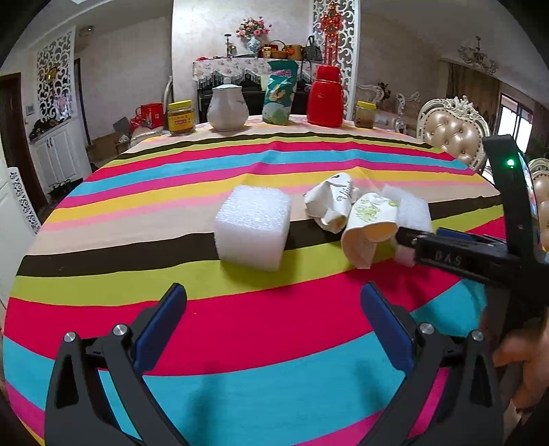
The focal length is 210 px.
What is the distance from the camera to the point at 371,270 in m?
0.197

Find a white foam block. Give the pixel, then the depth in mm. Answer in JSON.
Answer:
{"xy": [252, 226], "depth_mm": 169}

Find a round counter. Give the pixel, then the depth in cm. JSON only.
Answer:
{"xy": [240, 329], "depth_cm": 14.8}

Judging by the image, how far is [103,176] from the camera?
1.200 feet

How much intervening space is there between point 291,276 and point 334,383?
10.4cm

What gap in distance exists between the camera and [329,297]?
0.174 meters

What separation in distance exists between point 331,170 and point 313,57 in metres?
2.598

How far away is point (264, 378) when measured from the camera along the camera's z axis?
0.389ft

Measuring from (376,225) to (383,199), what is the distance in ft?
0.186

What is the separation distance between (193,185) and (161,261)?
16.1 cm

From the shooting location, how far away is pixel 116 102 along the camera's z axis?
2318mm

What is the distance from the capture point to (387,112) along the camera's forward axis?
267.6 cm

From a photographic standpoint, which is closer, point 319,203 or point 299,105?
point 319,203

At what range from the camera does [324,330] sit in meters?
0.149

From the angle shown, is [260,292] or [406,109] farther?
[406,109]

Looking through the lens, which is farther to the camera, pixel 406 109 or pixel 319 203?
pixel 406 109

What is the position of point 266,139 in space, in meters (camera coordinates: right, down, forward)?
(-0.019, -0.221, 0.512)

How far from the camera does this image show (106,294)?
0.155 metres

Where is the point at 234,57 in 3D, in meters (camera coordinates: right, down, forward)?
(-0.438, -1.853, 1.747)
